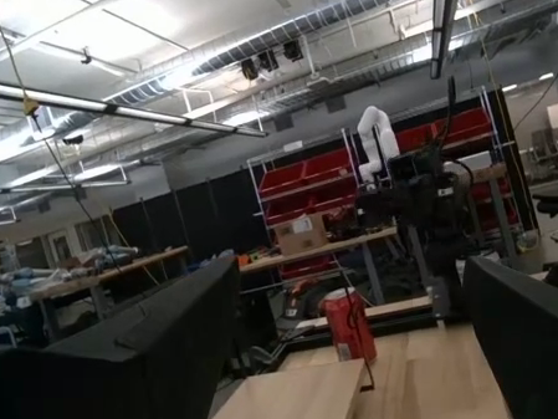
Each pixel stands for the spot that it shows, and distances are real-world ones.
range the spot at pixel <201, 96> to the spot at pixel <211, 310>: 506.9 centimeters
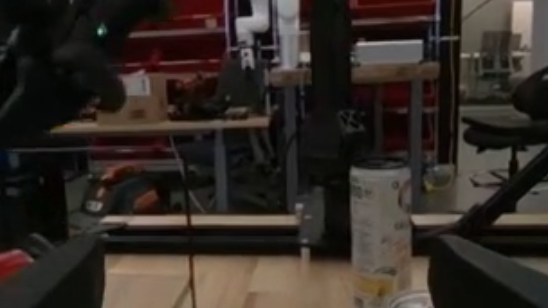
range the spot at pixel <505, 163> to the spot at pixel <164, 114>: 220.5 centimeters
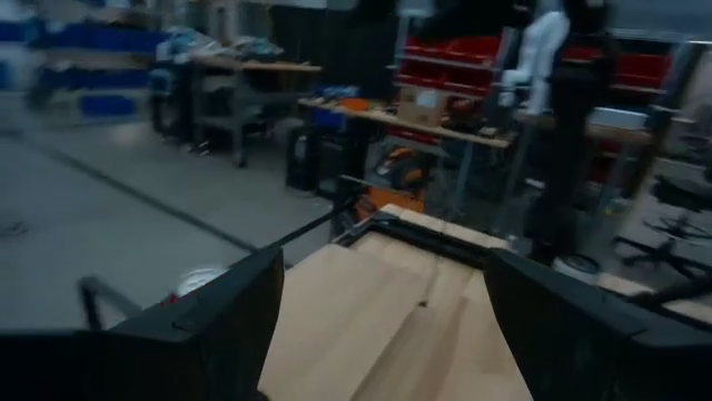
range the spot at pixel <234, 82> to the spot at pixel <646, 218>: 398.3 centimeters
